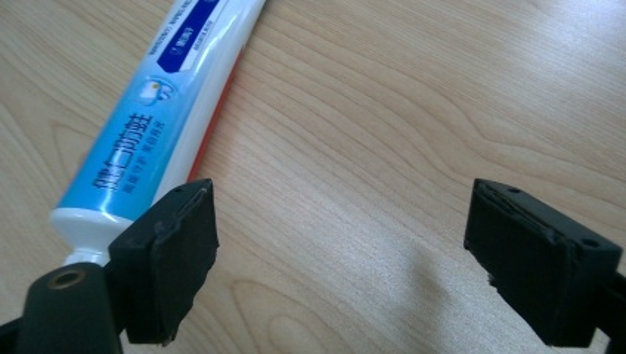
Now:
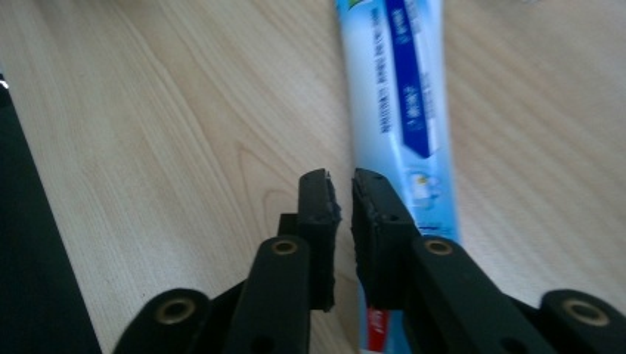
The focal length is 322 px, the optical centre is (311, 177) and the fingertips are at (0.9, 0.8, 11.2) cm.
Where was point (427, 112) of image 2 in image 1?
[194, 45]
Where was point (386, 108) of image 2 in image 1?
[162, 39]
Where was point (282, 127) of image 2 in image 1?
[99, 100]
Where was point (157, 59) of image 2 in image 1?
out of view
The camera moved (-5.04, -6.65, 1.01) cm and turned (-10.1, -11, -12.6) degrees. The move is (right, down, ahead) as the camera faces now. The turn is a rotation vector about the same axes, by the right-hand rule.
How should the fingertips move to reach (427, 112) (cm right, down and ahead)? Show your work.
Same point in image 1: (194, 45)
Lens distortion: small
Without the rotation = (194, 45) rotated by (10.1, 11, 12.6) degrees = (291, -37)
Parallax in y = -37 - 112 = -149 px
Pixels from centre = -37 - 177 = -214 px
Depth = (focal length * move down - pixels from centre * move ahead) / parallax = (322 * (-6.65) - (-214) * 1.01) / (-149) = (-2141.3 - (-216.14)) / (-149) = -1925.16 / (-149) = 12.9 cm
Right of the camera = (x - centre x) * depth / focal length = (427 - 311) * 12.9 / 322 = 4.6 cm
Down from the camera = (y - centre y) * depth / focal length = (112 - 177) * 12.9 / 322 = -2.6 cm
From the fingertips = (right, down, depth) - fingertips = (4.6, -2.6, 12.9) - (0.9, 0.8, 11.2) = (3.7, -3.4, 1.7) cm
Would the fingertips close on that exact spot? no
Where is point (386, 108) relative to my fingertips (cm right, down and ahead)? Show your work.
Same point in image 1: (162, 39)
Lens distortion: small
Without the rotation = (162, 39) rotated by (10.1, 11, 12.6) degrees = (261, -48)
Parallax in y = -48 - 108 = -156 px
Pixels from centre = -48 - 177 = -225 px
Depth = (focal length * move down - pixels from centre * move ahead) / parallax = (322 * (-6.65) - (-225) * 1.01) / (-156) = (-2141.3 - (-227.25)) / (-156) = -1914.05 / (-156) = 12.3 cm
Right of the camera = (x - centre x) * depth / focal length = (386 - 311) * 12.3 / 322 = 2.9 cm
Down from the camera = (y - centre y) * depth / focal length = (108 - 177) * 12.3 / 322 = -2.6 cm
From the fingertips = (right, down, depth) - fingertips = (2.9, -2.6, 12.3) - (0.9, 0.8, 11.2) = (2.0, -3.4, 1.1) cm
Would the fingertips close on that exact spot? no
